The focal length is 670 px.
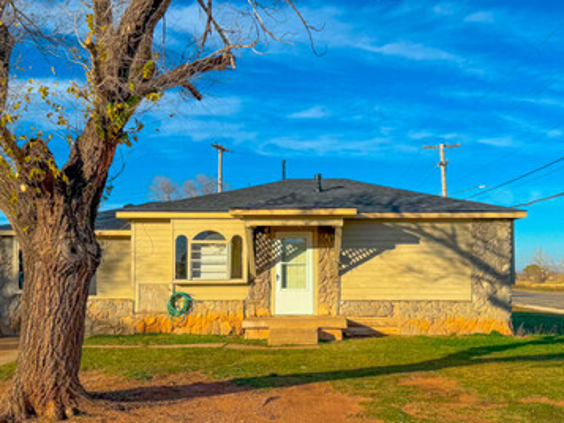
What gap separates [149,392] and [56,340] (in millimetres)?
1978

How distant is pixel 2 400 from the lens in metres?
7.25

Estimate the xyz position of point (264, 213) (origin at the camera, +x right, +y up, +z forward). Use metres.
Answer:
(-0.40, -0.07, 15.29)

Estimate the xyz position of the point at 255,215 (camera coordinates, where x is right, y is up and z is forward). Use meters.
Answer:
(-0.62, -0.10, 15.40)

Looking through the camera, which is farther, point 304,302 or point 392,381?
point 304,302

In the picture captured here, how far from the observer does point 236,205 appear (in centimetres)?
1652

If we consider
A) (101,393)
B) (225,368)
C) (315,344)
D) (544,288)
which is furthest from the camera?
(544,288)

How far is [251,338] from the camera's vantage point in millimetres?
15208

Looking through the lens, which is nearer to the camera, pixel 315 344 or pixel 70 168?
pixel 70 168

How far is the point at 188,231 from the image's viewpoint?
16370mm

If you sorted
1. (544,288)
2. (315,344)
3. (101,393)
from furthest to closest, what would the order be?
1. (544,288)
2. (315,344)
3. (101,393)

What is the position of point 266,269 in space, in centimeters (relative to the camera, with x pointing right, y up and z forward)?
(-38, -140, 1618)

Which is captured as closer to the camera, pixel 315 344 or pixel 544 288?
pixel 315 344

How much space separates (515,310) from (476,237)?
655 inches

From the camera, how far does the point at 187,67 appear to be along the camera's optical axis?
7.71 meters

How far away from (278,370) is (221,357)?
1.71m

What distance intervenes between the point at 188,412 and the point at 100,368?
3627 mm

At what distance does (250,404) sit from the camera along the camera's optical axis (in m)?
8.05

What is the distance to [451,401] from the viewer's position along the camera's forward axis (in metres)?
8.29

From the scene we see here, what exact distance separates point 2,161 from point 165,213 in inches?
369

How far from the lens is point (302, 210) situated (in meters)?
15.2

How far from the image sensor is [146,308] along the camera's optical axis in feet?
53.8

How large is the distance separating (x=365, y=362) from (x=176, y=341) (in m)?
4.81
